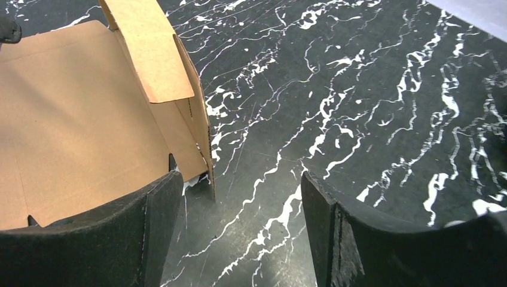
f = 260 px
Q: How far apart sideways are the gripper tips and the plain brown thin-cardboard paper box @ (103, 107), and in what direction? No need to be exact. Answer in a sentence.
A: Relative to the jaws, the side-to-side position of the plain brown thin-cardboard paper box is 0.15 meters to the left.
Q: Along the gripper's forward direction, how far do the fingertips have left to the plain brown thin-cardboard paper box? No need to be exact. Answer in a sentence.
A: Depth-wise, along the approach, the plain brown thin-cardboard paper box lies in front of the fingers by 0.13 meters.
